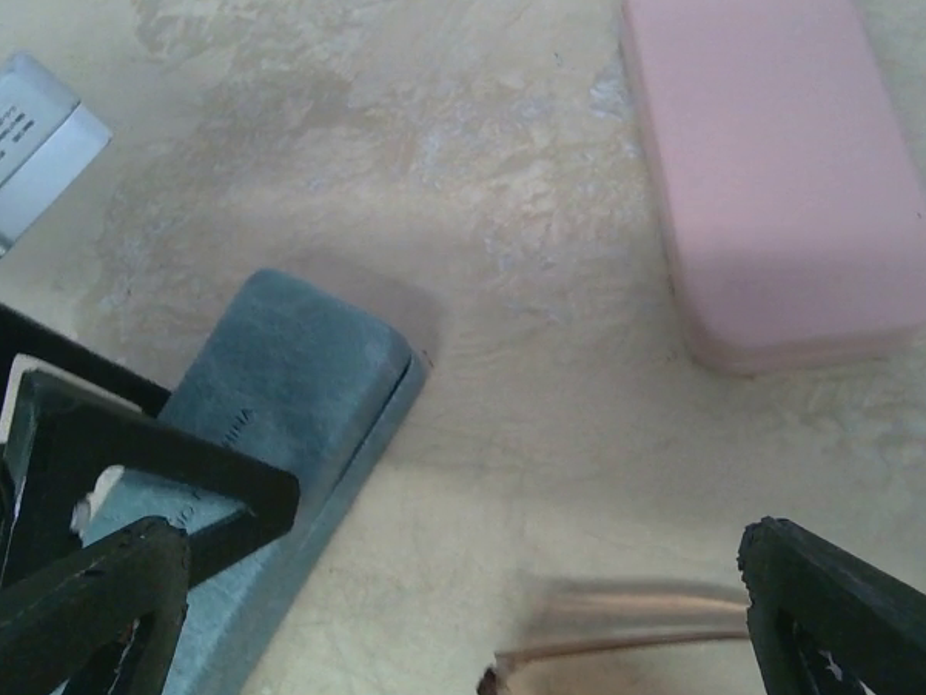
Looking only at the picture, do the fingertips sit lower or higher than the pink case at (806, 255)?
lower
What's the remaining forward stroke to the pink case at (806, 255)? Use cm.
9.5
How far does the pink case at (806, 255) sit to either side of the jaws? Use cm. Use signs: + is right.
+9.7
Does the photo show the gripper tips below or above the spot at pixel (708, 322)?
below
